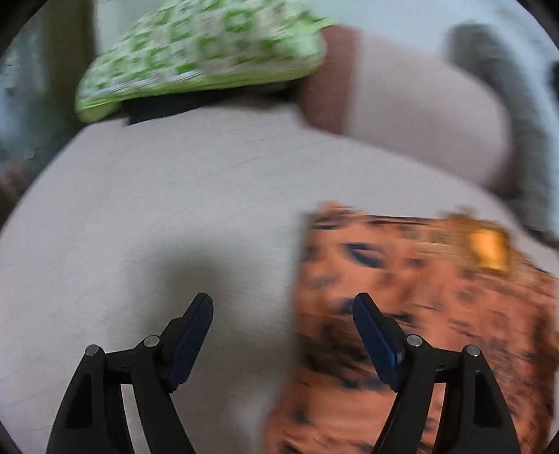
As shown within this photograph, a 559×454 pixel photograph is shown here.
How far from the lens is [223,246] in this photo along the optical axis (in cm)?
18.3

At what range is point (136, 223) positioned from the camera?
189 mm

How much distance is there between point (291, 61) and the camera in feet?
0.79

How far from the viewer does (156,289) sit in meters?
0.15

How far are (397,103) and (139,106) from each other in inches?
18.03

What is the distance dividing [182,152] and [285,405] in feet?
0.95

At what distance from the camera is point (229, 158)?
263 millimetres

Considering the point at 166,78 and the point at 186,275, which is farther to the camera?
the point at 166,78

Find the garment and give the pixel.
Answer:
(428, 307)

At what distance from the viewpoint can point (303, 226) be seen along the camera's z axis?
0.20 m

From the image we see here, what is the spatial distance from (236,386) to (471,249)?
0.904 feet

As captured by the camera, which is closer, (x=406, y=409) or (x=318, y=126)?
(x=406, y=409)

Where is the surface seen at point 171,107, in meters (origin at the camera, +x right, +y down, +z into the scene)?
(-0.191, -0.213, 0.323)

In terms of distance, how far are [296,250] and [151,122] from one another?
1.090 ft

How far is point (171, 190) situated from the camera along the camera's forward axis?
22.1 centimetres

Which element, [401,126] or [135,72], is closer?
[135,72]

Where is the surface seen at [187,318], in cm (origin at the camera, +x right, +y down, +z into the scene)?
(-3.9, 3.8, 8.3)

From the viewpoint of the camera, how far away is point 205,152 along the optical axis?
0.878 ft
